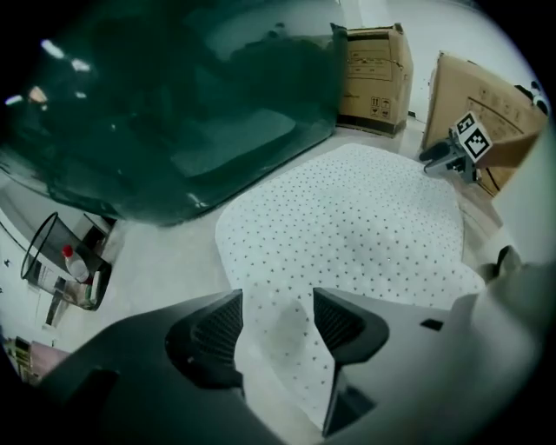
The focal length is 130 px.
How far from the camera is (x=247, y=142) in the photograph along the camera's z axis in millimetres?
235

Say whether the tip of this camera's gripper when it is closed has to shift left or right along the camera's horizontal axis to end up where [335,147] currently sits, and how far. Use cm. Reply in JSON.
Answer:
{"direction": "right", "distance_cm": 20.3}

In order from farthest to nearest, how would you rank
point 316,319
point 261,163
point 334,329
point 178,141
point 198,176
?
1. point 261,163
2. point 198,176
3. point 178,141
4. point 316,319
5. point 334,329

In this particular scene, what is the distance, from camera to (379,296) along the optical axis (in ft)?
0.380

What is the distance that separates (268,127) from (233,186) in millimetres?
150

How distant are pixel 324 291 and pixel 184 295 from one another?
20.8 cm

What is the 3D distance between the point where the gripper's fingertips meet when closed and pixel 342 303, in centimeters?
5.8

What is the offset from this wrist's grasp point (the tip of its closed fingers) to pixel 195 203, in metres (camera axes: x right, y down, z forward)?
(-0.176, -0.094, 0.133)

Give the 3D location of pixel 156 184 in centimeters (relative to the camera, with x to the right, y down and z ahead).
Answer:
(-19.3, -6.3, 16.3)

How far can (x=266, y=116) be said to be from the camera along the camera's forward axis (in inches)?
8.74

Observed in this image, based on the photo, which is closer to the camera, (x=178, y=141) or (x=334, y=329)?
(x=334, y=329)

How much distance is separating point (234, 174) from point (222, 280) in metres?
0.207

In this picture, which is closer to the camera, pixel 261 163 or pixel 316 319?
pixel 316 319

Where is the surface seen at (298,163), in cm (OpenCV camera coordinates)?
(6.3, -17.6, 36.2)

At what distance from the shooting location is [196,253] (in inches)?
8.53

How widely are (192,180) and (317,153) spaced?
0.375 m

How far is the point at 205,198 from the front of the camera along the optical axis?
25.0cm

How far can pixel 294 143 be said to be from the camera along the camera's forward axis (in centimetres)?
33.4

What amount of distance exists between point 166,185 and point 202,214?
119 mm

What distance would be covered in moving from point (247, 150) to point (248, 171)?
50mm

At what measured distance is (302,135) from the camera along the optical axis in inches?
13.31

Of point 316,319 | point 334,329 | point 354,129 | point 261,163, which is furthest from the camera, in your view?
point 354,129

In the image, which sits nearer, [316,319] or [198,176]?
[316,319]

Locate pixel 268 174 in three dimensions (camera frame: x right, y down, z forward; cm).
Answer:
(-2.2, -13.6, 34.6)

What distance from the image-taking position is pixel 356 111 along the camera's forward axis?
1.613 ft

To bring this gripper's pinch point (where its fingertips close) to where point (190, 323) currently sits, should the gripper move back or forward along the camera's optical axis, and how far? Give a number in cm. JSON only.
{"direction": "back", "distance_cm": 7.1}

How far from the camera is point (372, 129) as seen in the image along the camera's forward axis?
496 millimetres
